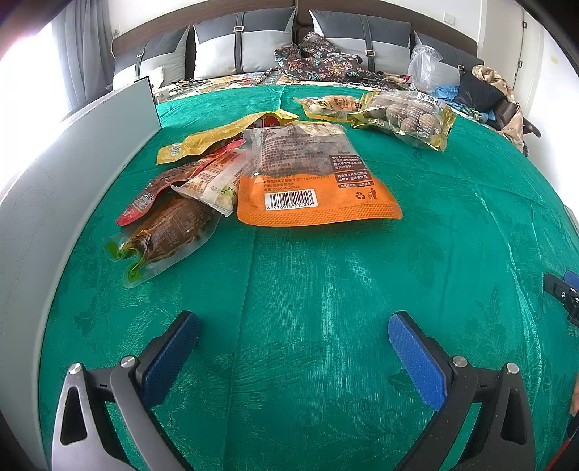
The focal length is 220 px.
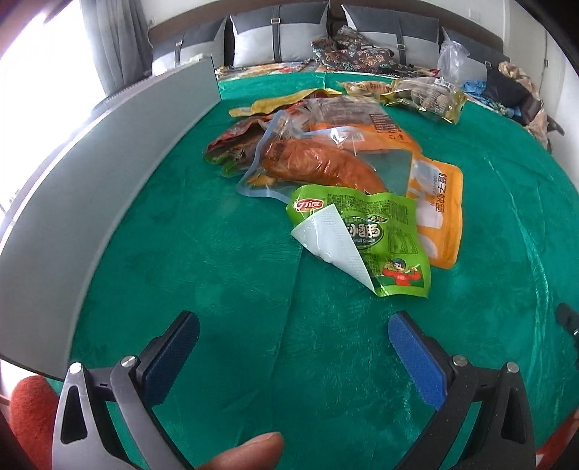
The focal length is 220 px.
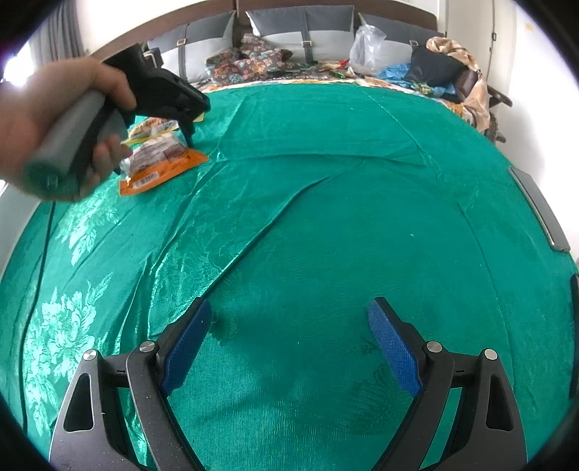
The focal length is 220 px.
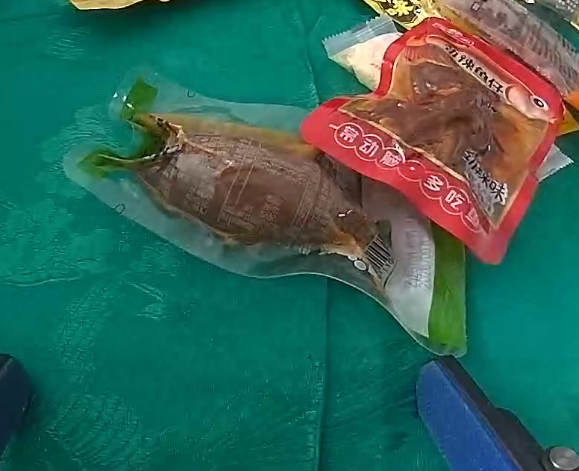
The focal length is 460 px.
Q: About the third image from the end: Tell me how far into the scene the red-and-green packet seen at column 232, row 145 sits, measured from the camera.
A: approximately 17.6 cm
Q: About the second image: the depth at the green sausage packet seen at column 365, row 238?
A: approximately 12.2 cm
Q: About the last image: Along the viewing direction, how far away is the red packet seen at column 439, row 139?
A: approximately 13.3 cm
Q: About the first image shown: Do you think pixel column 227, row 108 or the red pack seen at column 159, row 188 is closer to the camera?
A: the red pack seen at column 159, row 188
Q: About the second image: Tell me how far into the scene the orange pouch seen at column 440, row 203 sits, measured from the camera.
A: approximately 13.8 cm
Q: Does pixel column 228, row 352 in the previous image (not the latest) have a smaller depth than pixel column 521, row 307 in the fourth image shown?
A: yes
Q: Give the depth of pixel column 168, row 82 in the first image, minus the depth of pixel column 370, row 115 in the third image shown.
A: 51.8 cm
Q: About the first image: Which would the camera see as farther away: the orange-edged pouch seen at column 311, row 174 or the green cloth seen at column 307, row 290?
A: the orange-edged pouch
